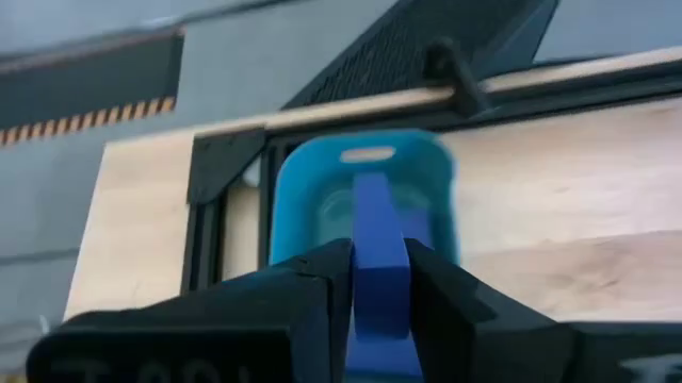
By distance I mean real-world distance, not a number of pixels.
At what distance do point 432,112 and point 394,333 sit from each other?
211 mm

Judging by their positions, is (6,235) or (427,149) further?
(6,235)

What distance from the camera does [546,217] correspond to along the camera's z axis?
23.2 centimetres

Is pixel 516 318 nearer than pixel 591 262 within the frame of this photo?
Yes

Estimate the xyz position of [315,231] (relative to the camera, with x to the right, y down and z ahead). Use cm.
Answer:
(-2.0, 2.5, 24.2)

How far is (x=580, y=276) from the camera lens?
8.45 inches

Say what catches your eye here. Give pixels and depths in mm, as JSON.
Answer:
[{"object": "dark blue oblong block", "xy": [375, 250], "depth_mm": 92}, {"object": "blue tray", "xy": [304, 192], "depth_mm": 229}]

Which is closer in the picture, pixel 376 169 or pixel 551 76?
pixel 376 169

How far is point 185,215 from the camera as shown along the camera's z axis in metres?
0.278

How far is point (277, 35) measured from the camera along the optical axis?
3.842ft

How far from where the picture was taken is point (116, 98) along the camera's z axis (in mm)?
1218

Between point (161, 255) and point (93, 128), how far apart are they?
47.12 inches

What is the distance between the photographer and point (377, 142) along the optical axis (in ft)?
0.698

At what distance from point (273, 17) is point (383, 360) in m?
1.281

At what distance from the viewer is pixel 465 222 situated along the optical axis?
240mm

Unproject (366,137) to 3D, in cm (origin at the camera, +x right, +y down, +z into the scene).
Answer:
(1.3, -3.5, 21.2)

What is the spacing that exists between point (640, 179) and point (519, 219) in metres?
0.086

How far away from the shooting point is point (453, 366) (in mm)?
68
